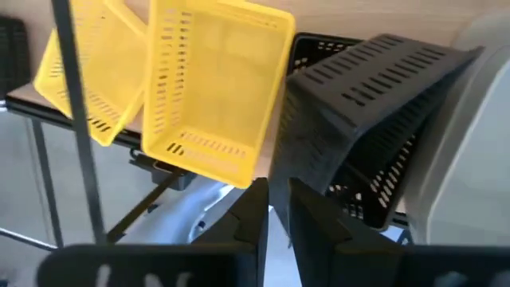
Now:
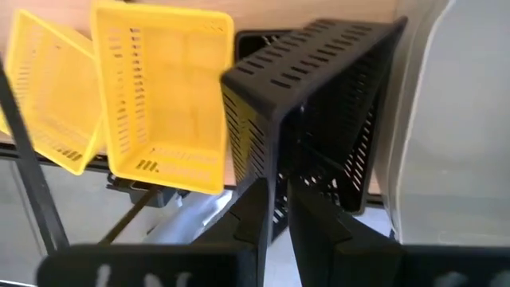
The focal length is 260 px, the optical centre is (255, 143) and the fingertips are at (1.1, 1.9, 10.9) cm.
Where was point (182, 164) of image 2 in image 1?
[212, 154]
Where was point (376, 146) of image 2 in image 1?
[413, 167]
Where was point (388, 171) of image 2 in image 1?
[421, 195]
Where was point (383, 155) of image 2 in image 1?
[419, 177]
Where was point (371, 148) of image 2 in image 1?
[408, 169]
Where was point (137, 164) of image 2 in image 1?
[168, 146]
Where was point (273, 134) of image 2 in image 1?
[344, 149]
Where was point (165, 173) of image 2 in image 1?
[194, 159]
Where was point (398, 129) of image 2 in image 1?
[441, 155]
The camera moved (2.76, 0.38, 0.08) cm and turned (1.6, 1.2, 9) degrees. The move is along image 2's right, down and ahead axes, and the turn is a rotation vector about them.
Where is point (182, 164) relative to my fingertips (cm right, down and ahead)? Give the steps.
Same point in image 1: (212, 154)
Lens distortion: small
Without the rotation = (212, 154) rotated by (-1.6, -1.2, -9) degrees = (209, 168)
Parallax in x = 209 − 182 = 27 px
Pixels from centre = 209 − 255 = -46 px
Depth = (focal length × move right − pixels from centre × move ahead) / parallax = (260 × 2.76 − (-46) × 0.08) / 27 = (717.6 − (-3.68)) / 27 = 721.28 / 27 = 26.7 cm
Right of the camera = (x − centre x) × depth / focal length = (182 − 255) × 26.7 / 260 = -7.5 cm
Down from the camera = (y − centre y) × depth / focal length = (164 − 143) × 26.7 / 260 = 2.2 cm
Offset = (right, down, depth) − fingertips = (-7.5, 2.2, 26.7) − (1.1, 1.9, 10.9) = (-8.6, 0.3, 15.8) cm
Is that point where the fingertips would close? no
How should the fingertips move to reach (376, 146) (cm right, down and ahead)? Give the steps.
Same point in image 1: (413, 167)
Lens distortion: small
Without the rotation = (413, 167) rotated by (-1.6, -1.2, -9) degrees = (408, 150)
Parallax in x = 408 − 376 = 32 px
Pixels from centre = 408 − 255 = 153 px
Depth = (focal length × move right − pixels from centre × move ahead) / parallax = (260 × 2.76 − 153 × 0.08) / 32 = (717.6 − 12.24) / 32 = 705.36 / 32 = 22.0 cm
Right of the camera = (x − centre x) × depth / focal length = (376 − 255) × 22.0 / 260 = 10.2 cm
Down from the camera = (y − centre y) × depth / focal length = (146 − 143) × 22.0 / 260 = 0.3 cm
Offset = (right, down, depth) − fingertips = (10.2, 0.3, 22.0) − (1.1, 1.9, 10.9) = (9.1, -1.6, 11.1) cm
Is that point where the fingertips would close? no
